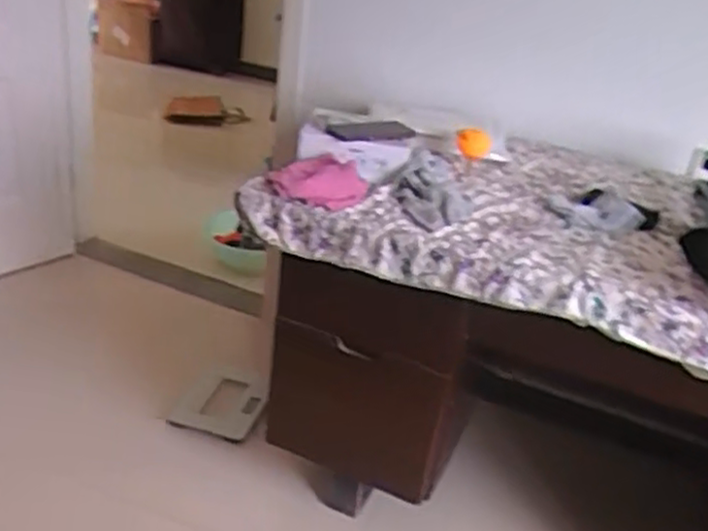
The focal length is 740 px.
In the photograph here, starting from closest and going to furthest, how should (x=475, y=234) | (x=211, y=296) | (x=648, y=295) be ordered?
1. (x=648, y=295)
2. (x=475, y=234)
3. (x=211, y=296)

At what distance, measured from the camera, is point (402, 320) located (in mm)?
1311

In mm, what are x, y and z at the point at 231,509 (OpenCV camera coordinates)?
(-275, 547, 1660)

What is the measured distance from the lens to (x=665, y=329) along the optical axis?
108.1 cm

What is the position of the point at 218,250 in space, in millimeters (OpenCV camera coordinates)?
(-461, -51, 2522)

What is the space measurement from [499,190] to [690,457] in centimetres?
80.6

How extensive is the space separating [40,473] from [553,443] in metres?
1.201

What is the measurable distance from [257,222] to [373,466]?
0.586m

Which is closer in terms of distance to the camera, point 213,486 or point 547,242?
point 547,242

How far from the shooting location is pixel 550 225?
1.308 m

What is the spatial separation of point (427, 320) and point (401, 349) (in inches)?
4.43

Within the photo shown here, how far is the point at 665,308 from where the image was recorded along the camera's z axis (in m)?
1.088

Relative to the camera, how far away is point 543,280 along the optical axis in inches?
44.73

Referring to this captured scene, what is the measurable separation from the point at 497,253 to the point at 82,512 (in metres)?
1.083

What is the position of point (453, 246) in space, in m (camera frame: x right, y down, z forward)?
(0.159, -0.030, 1.188)

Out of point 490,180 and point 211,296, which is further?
point 211,296

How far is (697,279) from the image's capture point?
1.186 meters

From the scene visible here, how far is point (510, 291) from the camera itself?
115.1cm

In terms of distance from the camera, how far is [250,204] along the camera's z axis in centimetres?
125.6

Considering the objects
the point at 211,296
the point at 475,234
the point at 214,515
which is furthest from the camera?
the point at 211,296

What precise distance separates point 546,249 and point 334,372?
491 millimetres

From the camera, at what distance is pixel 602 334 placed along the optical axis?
1116 mm

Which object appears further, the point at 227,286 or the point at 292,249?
the point at 227,286
